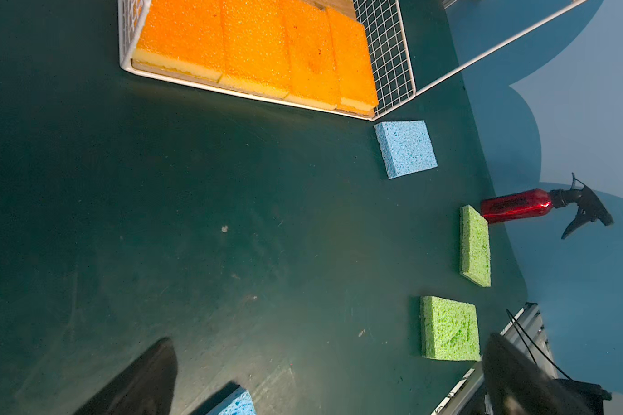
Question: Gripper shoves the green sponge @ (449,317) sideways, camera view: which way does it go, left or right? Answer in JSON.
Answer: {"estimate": "right"}

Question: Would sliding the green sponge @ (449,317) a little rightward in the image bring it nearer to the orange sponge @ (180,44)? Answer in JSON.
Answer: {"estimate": "no"}

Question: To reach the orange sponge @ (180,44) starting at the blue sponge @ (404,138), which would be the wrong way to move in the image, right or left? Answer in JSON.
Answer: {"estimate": "right"}

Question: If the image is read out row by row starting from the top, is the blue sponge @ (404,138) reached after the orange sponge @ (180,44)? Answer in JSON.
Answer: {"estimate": "yes"}

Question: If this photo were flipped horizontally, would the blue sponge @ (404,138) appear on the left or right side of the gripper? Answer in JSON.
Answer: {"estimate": "left"}

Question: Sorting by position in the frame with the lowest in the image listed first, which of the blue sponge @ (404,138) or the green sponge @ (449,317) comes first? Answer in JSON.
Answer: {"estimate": "the green sponge"}

